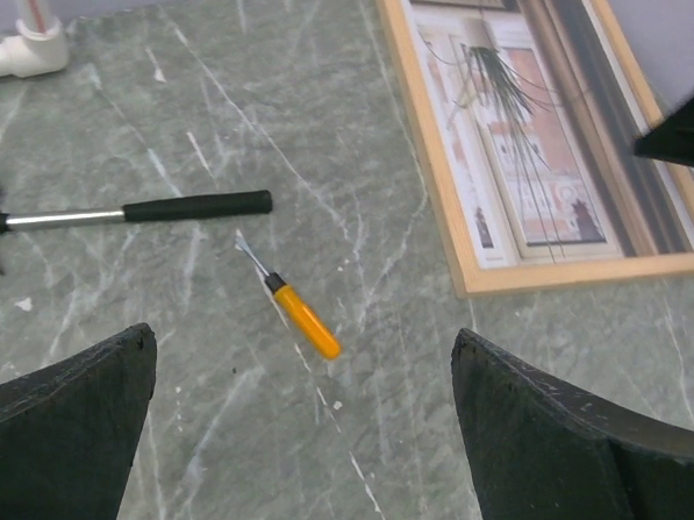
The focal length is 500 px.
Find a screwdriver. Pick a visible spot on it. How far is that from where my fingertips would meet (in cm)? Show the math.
Where the fingertips would meet: at (302, 336), depth ≈ 14.9 cm
Screwdriver: at (298, 310), depth ≈ 41.9 cm
Forward = object depth − fingertip depth = 41.9 − 14.9 = 27.0 cm
Right of the fingertips ≈ -1.5 cm
Down from the fingertips ≈ 0.9 cm
Total distance = √(forward² + right² + down²) = √(27.0² + (-1.5)² + 0.9²) = 27.1 cm
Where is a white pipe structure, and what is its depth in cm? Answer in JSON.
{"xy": [28, 54], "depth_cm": 43.4}
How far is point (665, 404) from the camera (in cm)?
48.6
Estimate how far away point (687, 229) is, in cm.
56.8
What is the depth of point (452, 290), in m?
0.478
